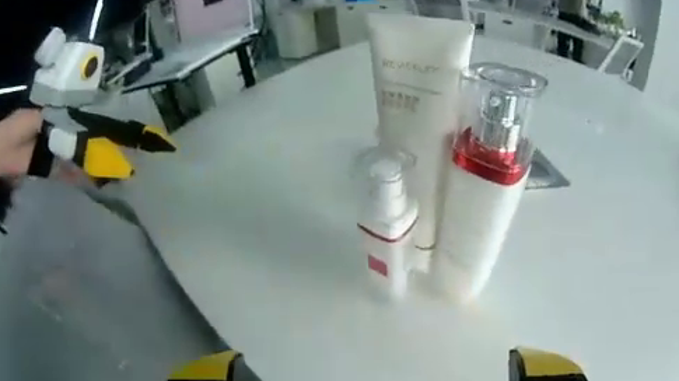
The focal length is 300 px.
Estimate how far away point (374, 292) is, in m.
0.234
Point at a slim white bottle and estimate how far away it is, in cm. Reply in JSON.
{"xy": [387, 219], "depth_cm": 15.6}
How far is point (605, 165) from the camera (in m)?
0.332
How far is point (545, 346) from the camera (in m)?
0.186
